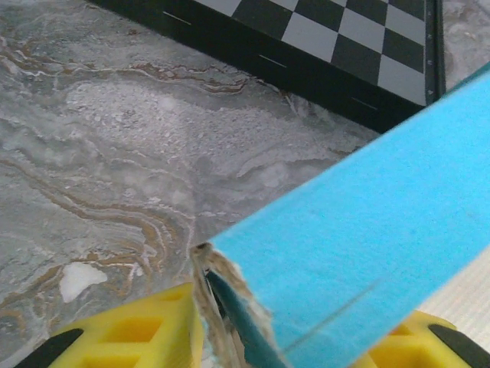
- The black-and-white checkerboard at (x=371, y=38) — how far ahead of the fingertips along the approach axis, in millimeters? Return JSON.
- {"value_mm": 210}
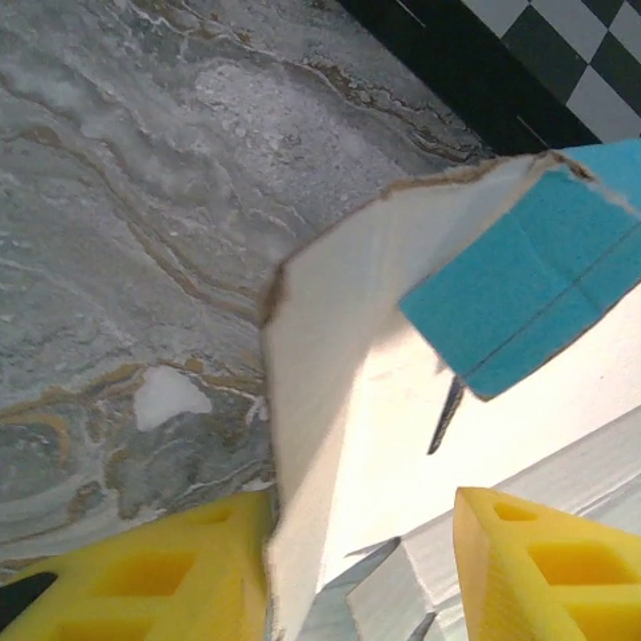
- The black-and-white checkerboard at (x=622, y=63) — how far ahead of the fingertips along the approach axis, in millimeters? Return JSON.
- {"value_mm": 224}
